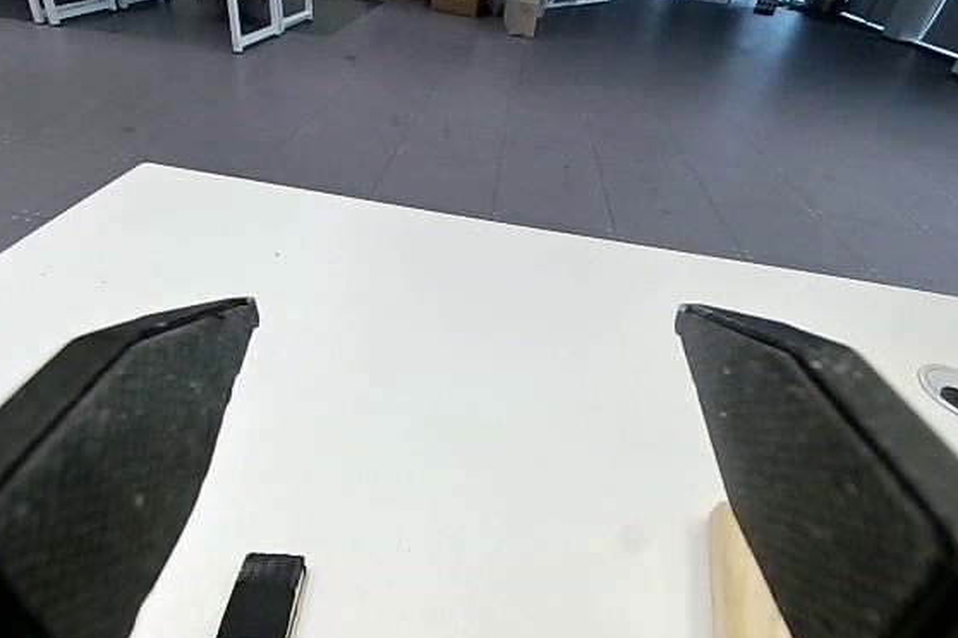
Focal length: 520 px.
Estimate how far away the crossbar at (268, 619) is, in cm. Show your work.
Real span ≈ 2.7 cm
Opposite edges: (225, 609), (293, 625)
Span in the image = sqrt((293 - 225)^2 + (625 - 609)^2) = 70 px
Depth = focal length * real span / span in the image = 520 * 2.7 / 70 = 20.1 cm
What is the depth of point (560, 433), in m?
0.300
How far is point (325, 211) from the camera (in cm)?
46.4
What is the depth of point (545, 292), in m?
0.408
